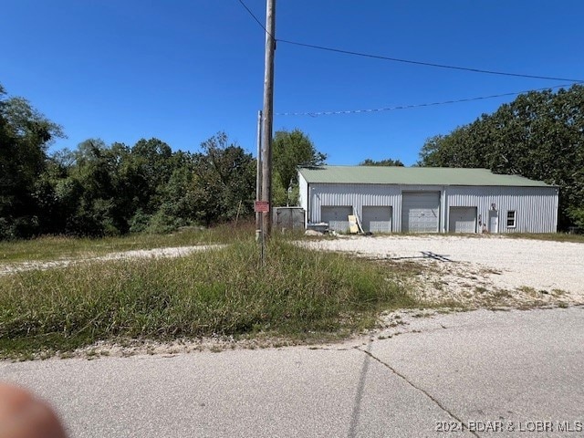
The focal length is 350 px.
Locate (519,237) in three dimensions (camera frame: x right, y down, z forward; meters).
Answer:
(15.36, 1.26, 23.28)

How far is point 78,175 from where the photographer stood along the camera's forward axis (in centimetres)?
2702

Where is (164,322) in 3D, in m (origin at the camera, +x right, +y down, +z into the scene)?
(-1.63, 1.33, 4.43)

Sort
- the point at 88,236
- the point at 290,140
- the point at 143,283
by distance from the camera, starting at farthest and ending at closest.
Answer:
1. the point at 290,140
2. the point at 88,236
3. the point at 143,283

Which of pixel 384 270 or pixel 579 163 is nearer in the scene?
pixel 384 270

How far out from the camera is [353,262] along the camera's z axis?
8109 mm

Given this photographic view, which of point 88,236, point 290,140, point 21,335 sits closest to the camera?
point 21,335

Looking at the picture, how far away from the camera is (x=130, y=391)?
2973mm

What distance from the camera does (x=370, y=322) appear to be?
195 inches

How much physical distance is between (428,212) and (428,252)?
13998 mm

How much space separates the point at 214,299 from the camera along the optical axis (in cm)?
502

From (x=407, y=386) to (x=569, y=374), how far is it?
67.3 inches

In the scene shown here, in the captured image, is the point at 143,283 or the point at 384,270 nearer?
the point at 143,283

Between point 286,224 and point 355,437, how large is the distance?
70.0 feet

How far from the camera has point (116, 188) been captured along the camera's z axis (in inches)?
1168

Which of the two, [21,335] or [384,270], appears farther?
[384,270]

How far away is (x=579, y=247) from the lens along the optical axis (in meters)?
16.9

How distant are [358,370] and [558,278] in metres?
7.84

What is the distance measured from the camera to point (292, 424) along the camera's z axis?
2.54 metres

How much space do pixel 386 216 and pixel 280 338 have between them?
76.4 feet

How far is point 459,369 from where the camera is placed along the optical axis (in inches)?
137

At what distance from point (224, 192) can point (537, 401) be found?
28.9 meters

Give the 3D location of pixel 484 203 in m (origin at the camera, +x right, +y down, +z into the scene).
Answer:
(15.19, -1.26, 27.28)
